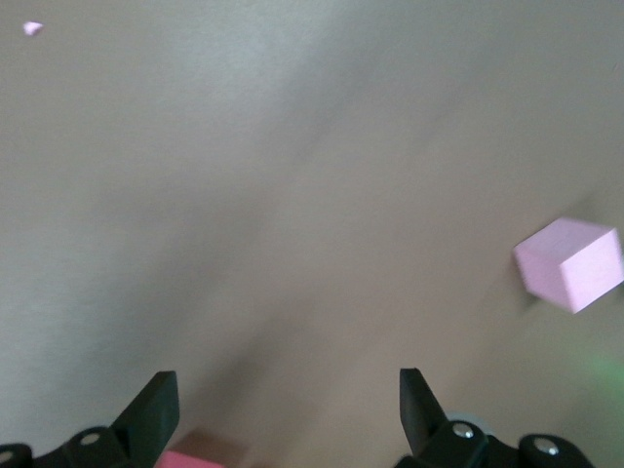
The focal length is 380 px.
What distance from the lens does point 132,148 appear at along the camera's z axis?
0.279 meters

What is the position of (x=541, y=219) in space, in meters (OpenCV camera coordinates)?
(0.238, -0.016, 0.392)

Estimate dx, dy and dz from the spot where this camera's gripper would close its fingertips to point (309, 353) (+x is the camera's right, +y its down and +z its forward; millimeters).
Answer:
(6, 53, 196)

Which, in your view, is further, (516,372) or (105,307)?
(516,372)

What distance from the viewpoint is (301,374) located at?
363mm

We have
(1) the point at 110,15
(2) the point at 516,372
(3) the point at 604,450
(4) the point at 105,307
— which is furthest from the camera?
(3) the point at 604,450

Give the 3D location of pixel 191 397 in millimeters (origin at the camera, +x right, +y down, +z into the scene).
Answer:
(-111, 146, 340)

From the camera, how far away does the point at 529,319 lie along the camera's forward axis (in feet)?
1.383

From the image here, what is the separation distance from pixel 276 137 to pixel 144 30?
11.8 cm

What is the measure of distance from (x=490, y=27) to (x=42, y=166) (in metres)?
0.378

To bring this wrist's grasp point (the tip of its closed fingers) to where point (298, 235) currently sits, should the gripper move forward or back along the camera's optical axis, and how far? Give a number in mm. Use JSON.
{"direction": "forward", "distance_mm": 165}

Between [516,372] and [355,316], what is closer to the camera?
[355,316]

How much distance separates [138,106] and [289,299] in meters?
0.197

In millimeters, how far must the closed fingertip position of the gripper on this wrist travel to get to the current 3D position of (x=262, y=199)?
177

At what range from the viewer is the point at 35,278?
0.284m

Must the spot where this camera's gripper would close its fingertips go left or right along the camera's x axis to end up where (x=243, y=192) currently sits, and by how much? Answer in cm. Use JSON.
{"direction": "left", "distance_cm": 4.7}

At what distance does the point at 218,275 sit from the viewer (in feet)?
1.047

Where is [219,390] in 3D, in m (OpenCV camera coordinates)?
(-0.087, 0.143, 0.345)

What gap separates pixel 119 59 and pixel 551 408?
0.588 metres

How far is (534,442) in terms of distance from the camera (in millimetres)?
96

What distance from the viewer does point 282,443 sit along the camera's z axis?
1.236 ft

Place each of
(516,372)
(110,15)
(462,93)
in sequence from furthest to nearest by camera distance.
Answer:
(516,372) → (462,93) → (110,15)

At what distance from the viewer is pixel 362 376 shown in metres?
0.382

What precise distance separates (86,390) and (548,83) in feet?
1.635

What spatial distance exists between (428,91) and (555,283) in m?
0.218

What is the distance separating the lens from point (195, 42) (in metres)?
0.273

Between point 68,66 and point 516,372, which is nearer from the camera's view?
point 68,66
